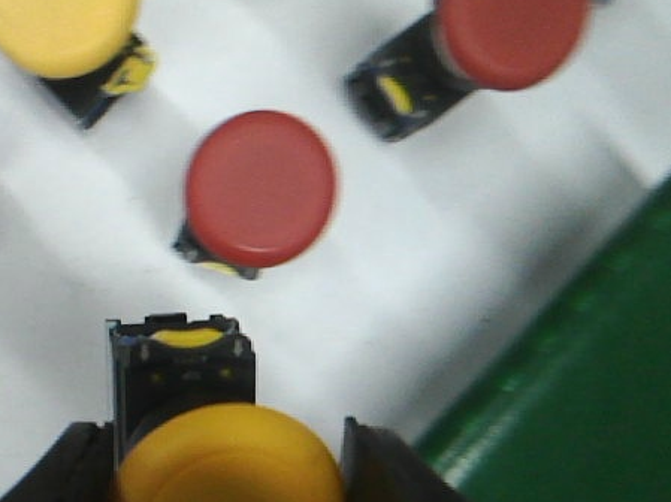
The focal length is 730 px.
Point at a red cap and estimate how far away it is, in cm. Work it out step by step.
Position in the image: (507, 32)
Edges: (440, 35), (579, 35)
Apparent size = 579 - 440 = 139 px
Actual size: about 3.5 cm
Depth = focal length * actual size / apparent size = 730 * 3.5 / 139 = 18.4 cm
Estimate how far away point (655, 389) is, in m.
0.20
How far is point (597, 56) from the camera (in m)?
0.26
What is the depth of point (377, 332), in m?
0.26
